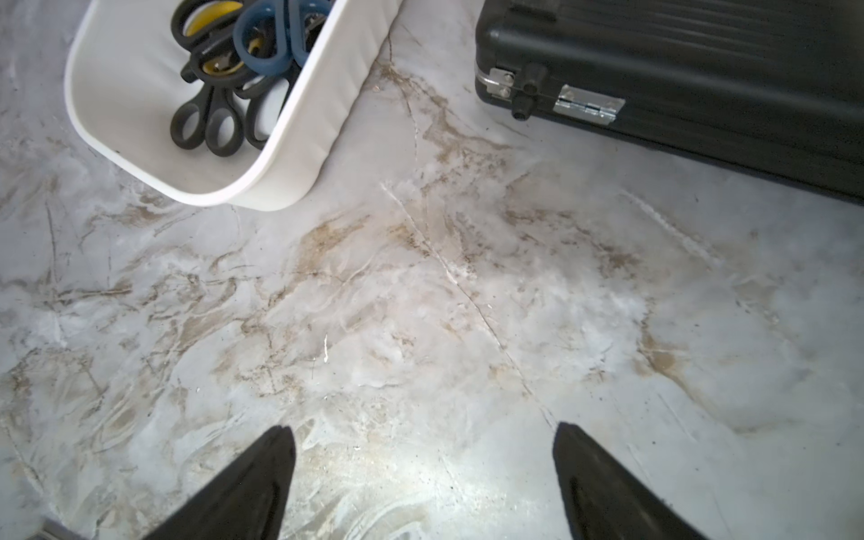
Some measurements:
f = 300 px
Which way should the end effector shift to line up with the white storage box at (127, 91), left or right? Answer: Left
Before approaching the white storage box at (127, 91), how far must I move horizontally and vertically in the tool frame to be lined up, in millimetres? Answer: 214 millimetres to the left and 97 millimetres up
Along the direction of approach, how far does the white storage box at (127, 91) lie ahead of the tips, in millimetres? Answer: 180 millimetres
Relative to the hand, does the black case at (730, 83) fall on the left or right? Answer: Right
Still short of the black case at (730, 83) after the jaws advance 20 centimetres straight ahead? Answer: No
